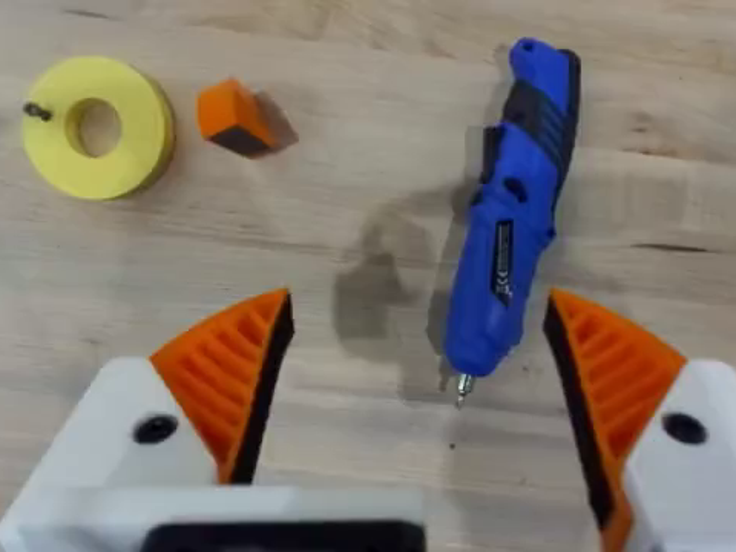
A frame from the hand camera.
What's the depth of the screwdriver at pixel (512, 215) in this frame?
32 centimeters.
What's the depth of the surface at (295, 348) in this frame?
38 centimeters.
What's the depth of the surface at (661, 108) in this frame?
35 centimeters.
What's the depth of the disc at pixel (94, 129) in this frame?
37 centimeters.
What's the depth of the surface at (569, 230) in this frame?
36 centimeters.
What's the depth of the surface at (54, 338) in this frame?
39 centimeters.
